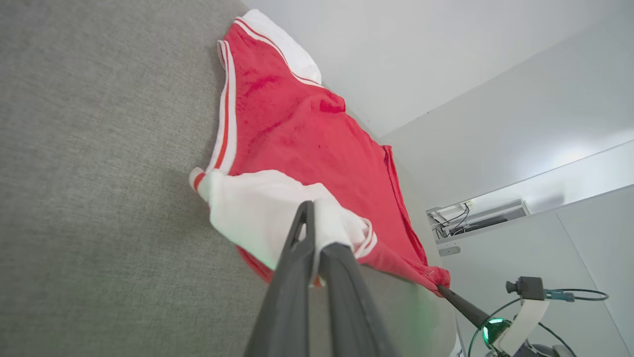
Give the depth of pixel x=158, y=277 relative to the camera.
A) 14 cm B) 26 cm
A
For this image, determine the depth of pixel x=337, y=29.
A) 79 cm B) 56 cm
B
the depth at pixel x=48, y=216?
A) 11 cm B) 5 cm C) 1 cm D) 2 cm
A
Tell me how far into the scene pixel x=90, y=56 sits, measured from the camera.
A) 8 cm B) 15 cm C) 4 cm D) 29 cm
B
Which is the far one, pixel x=293, y=110 or pixel x=64, y=24?
A) pixel x=64, y=24 B) pixel x=293, y=110
B
